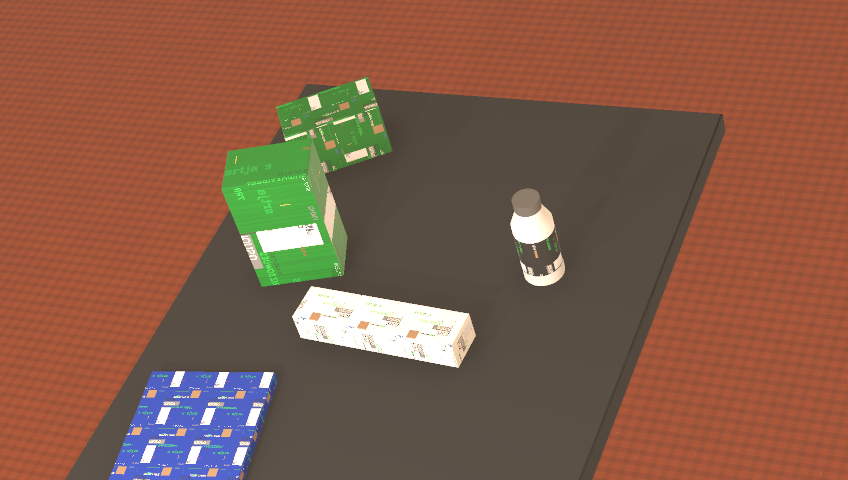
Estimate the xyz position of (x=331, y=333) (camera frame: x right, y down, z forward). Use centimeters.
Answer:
(-10.0, 10.1, 197.9)

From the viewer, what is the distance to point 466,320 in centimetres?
192.5

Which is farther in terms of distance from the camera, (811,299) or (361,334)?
(811,299)

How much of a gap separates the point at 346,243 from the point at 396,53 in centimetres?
140.7

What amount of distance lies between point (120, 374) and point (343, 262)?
3.408 feet

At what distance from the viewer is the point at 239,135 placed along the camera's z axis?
339.3 centimetres

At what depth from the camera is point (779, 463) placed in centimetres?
257.3

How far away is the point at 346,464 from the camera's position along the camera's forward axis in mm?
1865

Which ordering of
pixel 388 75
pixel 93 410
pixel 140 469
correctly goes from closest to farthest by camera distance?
pixel 140 469, pixel 93 410, pixel 388 75

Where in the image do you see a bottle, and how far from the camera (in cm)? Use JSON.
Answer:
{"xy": [536, 239], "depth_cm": 193.5}

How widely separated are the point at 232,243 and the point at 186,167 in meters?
1.24

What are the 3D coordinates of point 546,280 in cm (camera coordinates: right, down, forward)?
(13.3, 4.4, 197.7)

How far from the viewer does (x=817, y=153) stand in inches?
118.27

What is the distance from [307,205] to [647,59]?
1.42 metres

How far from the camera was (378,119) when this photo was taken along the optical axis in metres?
2.17

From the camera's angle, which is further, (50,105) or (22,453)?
(50,105)

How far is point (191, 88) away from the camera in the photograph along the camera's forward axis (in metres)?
3.53

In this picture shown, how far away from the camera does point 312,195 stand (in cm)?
198.2
